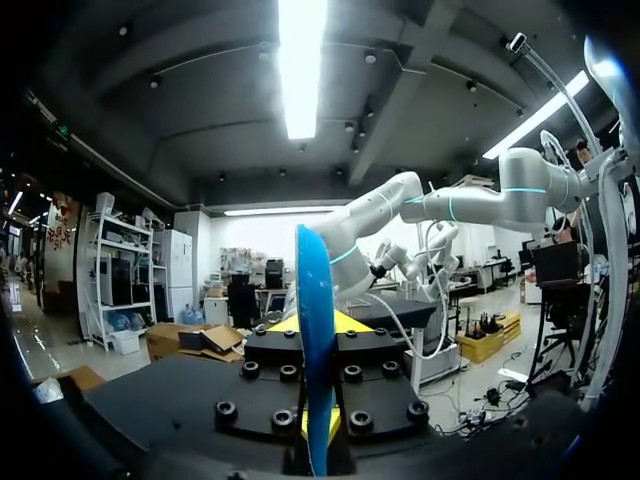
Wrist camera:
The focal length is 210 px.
From the spot at pixel (x=408, y=389), how far is the spot at pixel (x=473, y=369)?
1. 30.6 ft
2. 6.9 ft
3. 14.6 ft
2. 6.9 ft
Please compare the spot at pixel (x=285, y=293) and the spot at pixel (x=473, y=369) and say which is nearer to the camera.
1. the spot at pixel (x=285, y=293)
2. the spot at pixel (x=473, y=369)
2. the spot at pixel (x=473, y=369)
Checking: how far is the spot at pixel (x=151, y=278) from my camera right now?
1. 1.3 ft
2. 8.4 ft
3. 4.5 ft
4. 2.5 ft
2. 8.4 ft
